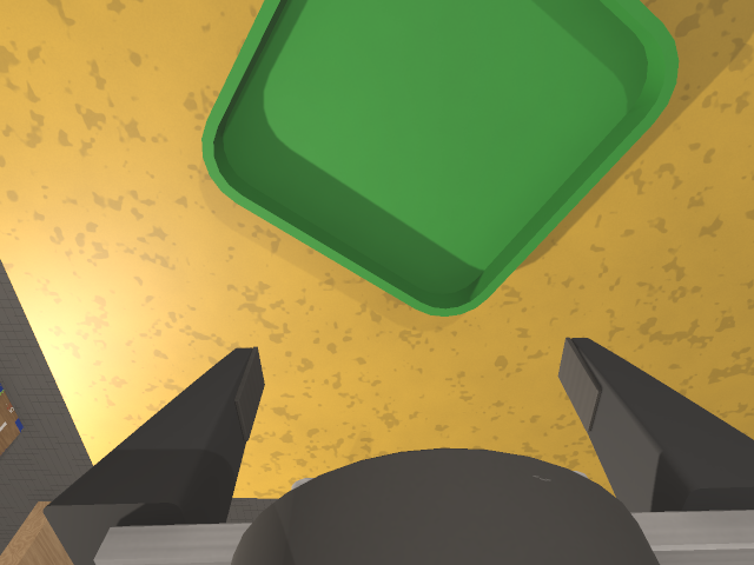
The gap between the jaw tips and the tray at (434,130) is about 11.4 cm.
Relative to the jaws and in their own frame, the point at (164,20) is 8.8 cm to the left, 7.3 cm up and 11.2 cm forward.
The point at (405,186) is located 10.9 cm from the end effector's fingertips.
The sideways and vertical offset from the gripper's axis to the point at (474,193) is 3.5 cm to the right and 0.7 cm up.
